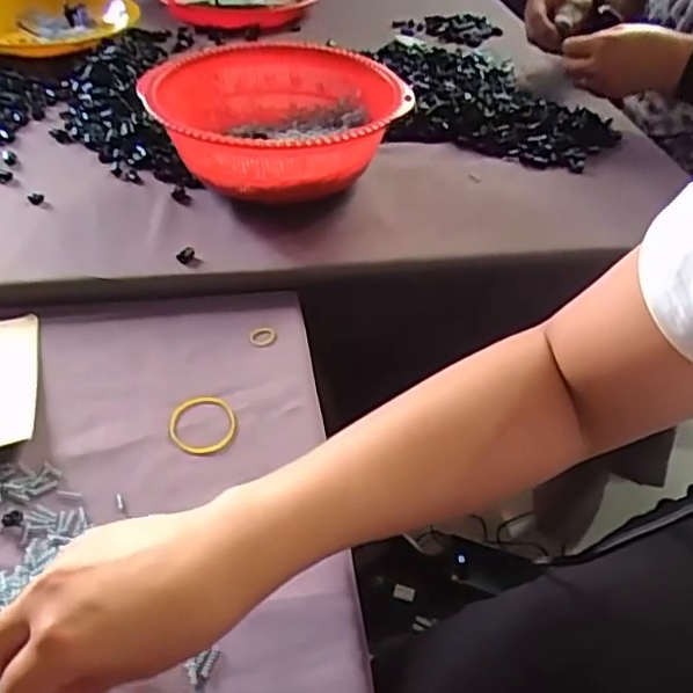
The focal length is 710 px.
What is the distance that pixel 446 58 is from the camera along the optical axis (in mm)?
892

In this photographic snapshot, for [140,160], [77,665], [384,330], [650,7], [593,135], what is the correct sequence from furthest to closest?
[650,7], [593,135], [140,160], [384,330], [77,665]

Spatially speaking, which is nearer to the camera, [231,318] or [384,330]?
[231,318]

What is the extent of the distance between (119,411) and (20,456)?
7.3 cm

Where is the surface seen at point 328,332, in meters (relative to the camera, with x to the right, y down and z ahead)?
(-0.016, -0.013, 0.622)

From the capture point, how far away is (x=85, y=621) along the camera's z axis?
0.293 m

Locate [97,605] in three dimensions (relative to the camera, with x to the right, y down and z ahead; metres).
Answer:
(-0.104, 0.108, 0.295)

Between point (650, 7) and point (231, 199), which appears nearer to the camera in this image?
point (231, 199)

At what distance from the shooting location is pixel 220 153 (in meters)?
0.591

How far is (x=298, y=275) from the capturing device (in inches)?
23.56

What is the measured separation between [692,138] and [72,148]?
734 millimetres

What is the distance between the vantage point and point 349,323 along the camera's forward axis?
623 millimetres

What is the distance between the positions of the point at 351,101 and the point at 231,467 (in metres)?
0.445

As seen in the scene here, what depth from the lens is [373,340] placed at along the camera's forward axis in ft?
2.085

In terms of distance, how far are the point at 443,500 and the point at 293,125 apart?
1.573 ft

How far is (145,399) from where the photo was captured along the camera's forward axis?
0.504 m

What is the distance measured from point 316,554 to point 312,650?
2.85 inches

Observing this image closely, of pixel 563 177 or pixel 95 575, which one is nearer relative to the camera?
pixel 95 575

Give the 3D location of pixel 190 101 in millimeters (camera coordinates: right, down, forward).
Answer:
(-169, -266, 766)

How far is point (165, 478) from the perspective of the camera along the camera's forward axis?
452 mm

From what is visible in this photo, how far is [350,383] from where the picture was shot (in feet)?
2.125

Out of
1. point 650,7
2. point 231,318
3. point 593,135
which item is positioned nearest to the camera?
point 231,318

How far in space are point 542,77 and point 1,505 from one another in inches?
32.67
